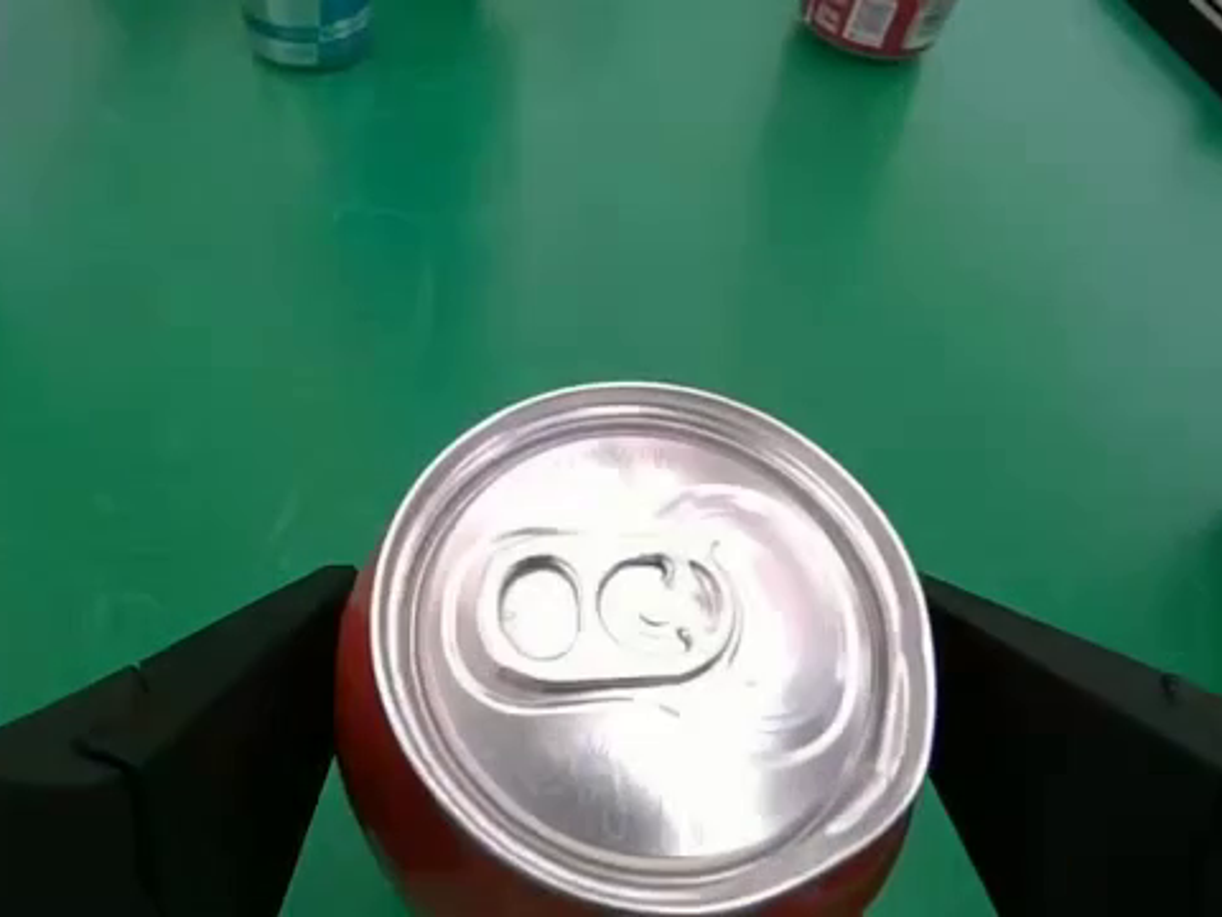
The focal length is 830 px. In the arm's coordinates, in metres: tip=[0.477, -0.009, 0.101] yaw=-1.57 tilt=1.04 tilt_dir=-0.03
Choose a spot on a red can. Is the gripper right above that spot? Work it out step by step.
Red can: at (635, 648)
Where the gripper would land: (630, 605)
Gap right in the picture ≈ -0.004 m
Gap up in the picture ≈ -0.019 m
Picture right, in the arm's axes = (cos(yaw), sin(yaw)) = (cos(-1.57), sin(-1.57)) = (0.001, -1.000)
Picture up, in the arm's axes = (-sin(yaw), cos(yaw)) = (1.000, 0.001)
Move = gap right × picture right + gap up × picture up = -0.004 × (0.001, -1.000) + (-0.019) × (1.000, 0.001) = (-0.019, 0.004) m
New position = tip + move = (0.477, -0.009) + (-0.019, 0.004) = (0.458, -0.005) m
Length of the move = √((-0.019)² + 0.004²) = 0.019 m
Lined up (within 0.02 m)? 0.019 < 0.02, so yes
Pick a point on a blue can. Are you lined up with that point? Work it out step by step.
Blue can: at (309, 47)
Where the gripper would land: (630, 605)
Gap right in the picture ≈ -0.106 m
Gap up in the picture ≈ 0.285 m
Picture right, in the arm's axes = (cos(yaw), sin(yaw)) = (cos(-1.57), sin(-1.57)) = (0.001, -1.000)
Picture up, in the arm's axes = (-sin(yaw), cos(yaw)) = (1.000, 0.001)
Move = gap right × picture right + gap up × picture up = -0.106 × (0.001, -1.000) + 0.285 × (1.000, 0.001) = (0.285, 0.106) m
New position = tip + move = (0.477, -0.009) + (0.285, 0.106) = (0.762, 0.097) m
Length of the move = √(0.285² + 0.106²) = 0.304 m
Lined up (within 0.02 m)? 0.304 ≥ 0.02, so no
